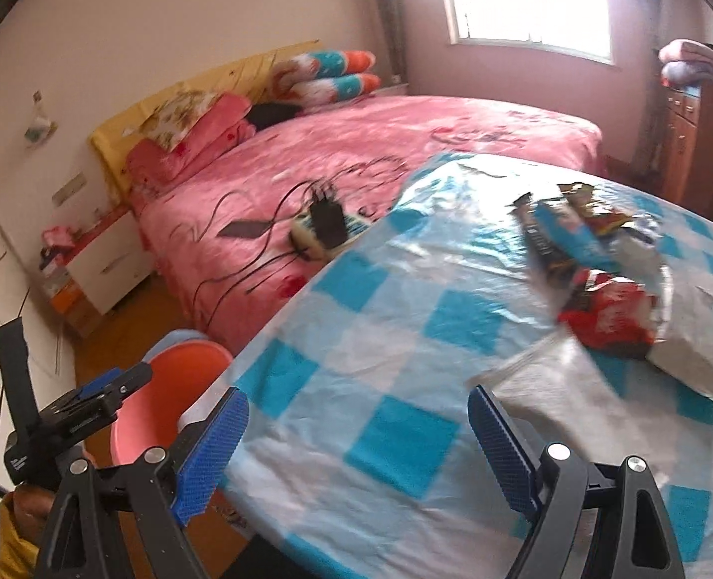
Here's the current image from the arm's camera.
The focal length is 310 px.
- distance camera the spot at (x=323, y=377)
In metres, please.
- Its depth is about 0.218 m.
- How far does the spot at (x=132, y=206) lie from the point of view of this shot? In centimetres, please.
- 135.3 cm from the camera.
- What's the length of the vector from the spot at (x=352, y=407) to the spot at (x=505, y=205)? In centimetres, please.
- The distance is about 30.3 cm.
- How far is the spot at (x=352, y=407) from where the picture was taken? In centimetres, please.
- Approximately 19.6 cm.
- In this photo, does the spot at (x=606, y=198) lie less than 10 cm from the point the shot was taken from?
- No
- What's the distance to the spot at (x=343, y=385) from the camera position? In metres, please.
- 0.210 m or so.
